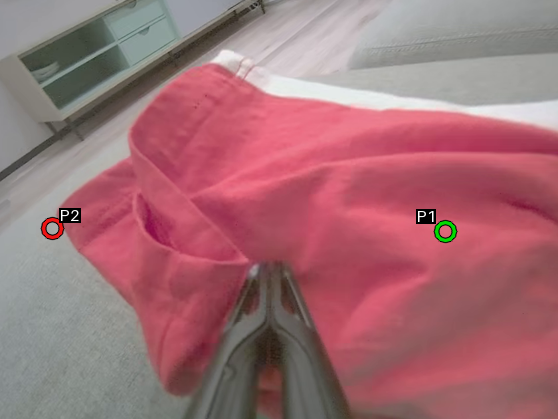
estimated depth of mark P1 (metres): 0.086
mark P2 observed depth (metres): 0.307
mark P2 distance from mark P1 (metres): 0.344
